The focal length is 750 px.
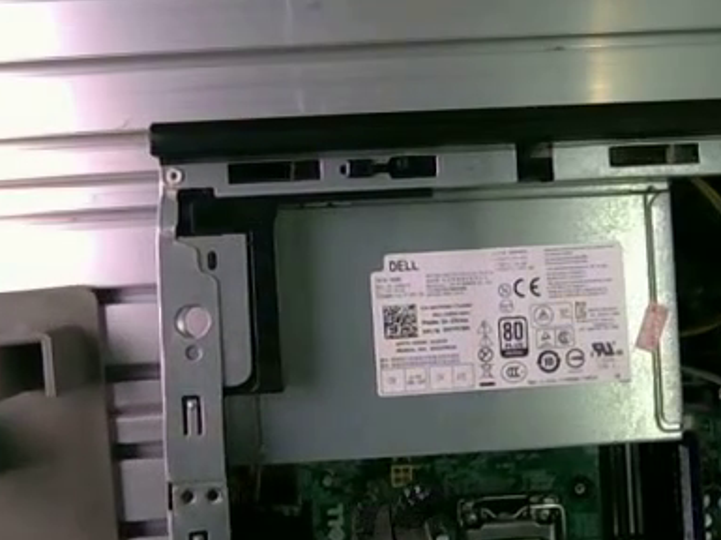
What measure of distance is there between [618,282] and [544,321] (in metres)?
0.026

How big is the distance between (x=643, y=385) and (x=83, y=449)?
0.272 metres

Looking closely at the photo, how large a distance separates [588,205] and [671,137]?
1.20 inches

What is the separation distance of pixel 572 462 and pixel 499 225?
192mm

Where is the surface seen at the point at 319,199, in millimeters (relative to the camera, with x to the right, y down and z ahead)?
(-12, -21, 221)

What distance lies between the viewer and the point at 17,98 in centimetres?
37.4

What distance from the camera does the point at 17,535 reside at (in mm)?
369

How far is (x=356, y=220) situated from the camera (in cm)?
22.4

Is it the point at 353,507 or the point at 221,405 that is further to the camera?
the point at 353,507

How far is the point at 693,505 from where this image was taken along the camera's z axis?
1.138ft

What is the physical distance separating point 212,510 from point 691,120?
178 millimetres

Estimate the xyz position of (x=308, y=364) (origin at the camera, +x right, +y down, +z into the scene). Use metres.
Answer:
(-0.016, 0.028, 0.224)

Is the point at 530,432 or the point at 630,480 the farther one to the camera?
the point at 630,480

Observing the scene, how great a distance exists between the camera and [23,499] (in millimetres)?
369

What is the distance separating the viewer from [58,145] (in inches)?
14.77

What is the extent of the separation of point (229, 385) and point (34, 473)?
0.699 ft

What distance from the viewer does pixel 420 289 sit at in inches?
8.87

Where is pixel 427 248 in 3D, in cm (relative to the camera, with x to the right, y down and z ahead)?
(2.0, -0.7, 22.5)

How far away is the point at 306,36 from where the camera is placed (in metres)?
0.381

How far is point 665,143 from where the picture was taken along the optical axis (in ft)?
0.718

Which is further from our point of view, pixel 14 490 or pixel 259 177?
pixel 14 490
